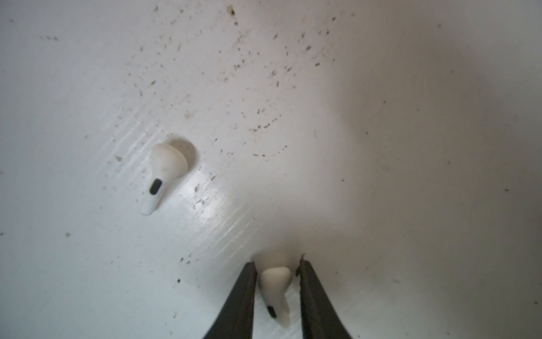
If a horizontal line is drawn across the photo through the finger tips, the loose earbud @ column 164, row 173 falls above it.
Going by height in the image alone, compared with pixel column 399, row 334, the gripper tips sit higher.
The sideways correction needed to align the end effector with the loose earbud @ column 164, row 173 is 4.4 cm left.
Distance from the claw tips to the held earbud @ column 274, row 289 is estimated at 0.7 cm.
